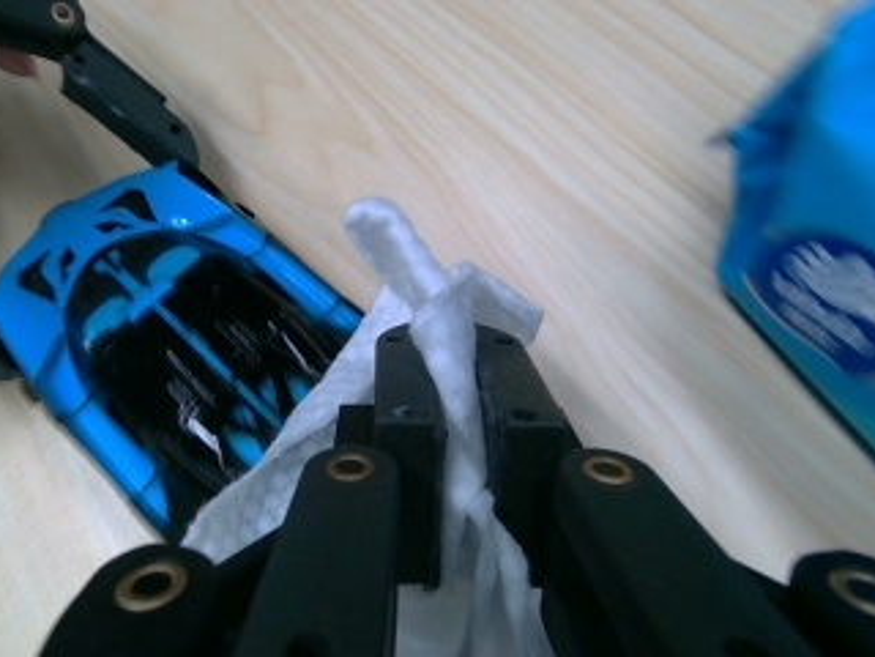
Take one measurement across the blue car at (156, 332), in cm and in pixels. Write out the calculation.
Physical size: about 6.4 cm
Edge pixels: (72, 432), (252, 222)
Apparent size = sqrt((252 - 72)^2 + (432 - 222)^2) = 277 px
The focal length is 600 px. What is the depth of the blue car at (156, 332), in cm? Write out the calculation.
Distance from the camera = focal length * physical size / apparent size = 600 * 6.4 / 277 = 13.9 cm
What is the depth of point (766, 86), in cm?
17.8
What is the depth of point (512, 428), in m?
0.075
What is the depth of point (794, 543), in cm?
12.3
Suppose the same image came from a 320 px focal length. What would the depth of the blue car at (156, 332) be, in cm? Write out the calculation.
Distance from the camera = focal length * physical size / apparent size = 320 * 6.4 / 277 = 7.4 cm
